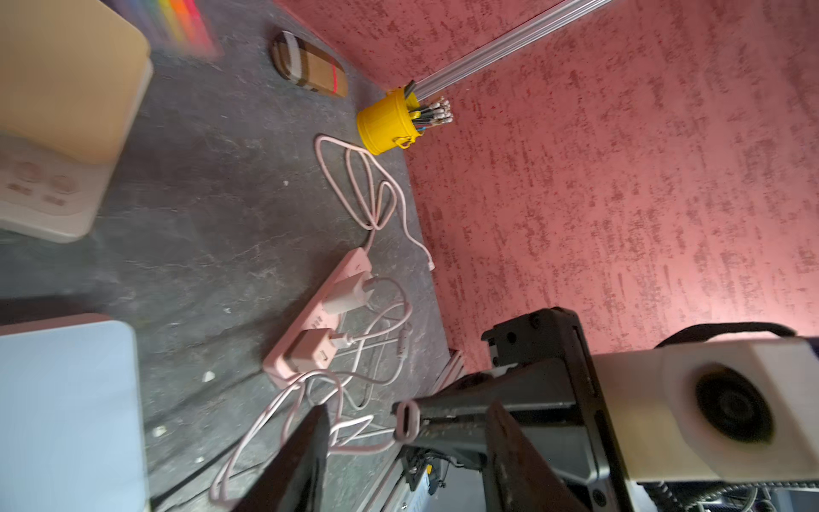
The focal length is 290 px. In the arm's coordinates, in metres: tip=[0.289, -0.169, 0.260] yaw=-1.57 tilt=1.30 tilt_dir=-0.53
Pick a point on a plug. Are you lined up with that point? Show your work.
Plug: pixel (405, 420)
Where the gripper would land if lowered straight down: (118, 421)
Offset right in the image ≈ 0.022 m
Offset up in the image ≈ 0.000 m
Image right, in the arm's axes = (cos(yaw), sin(yaw)) = (cos(-1.57), sin(-1.57)) = (0.001, -1.000)
Image up, in the arm's axes = (-sin(yaw), cos(yaw)) = (1.000, 0.001)
Move = offset right × image right + offset up × image up = 0.022 × (0.001, -1.000) + 0.000 × (1.000, 0.001) = (0.000, -0.022) m
New position = tip + move = (0.289, -0.169) + (0.000, -0.022) = (0.289, -0.191) m
Distance to move = √(0.000² + (-0.022)²) = 0.022 m
Lined up (within 0.02 m)? 0.022 ≥ 0.02, so no
